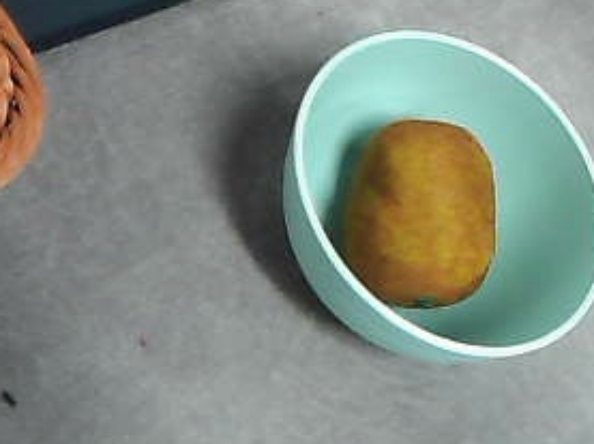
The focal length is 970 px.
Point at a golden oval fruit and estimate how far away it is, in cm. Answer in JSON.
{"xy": [417, 209], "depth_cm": 32.9}
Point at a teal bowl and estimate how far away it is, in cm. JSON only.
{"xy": [543, 307], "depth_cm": 34.7}
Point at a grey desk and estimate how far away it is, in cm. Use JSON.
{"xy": [146, 406], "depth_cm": 30.5}
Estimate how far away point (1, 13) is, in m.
0.262
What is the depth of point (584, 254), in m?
0.351
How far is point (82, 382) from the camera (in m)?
0.298
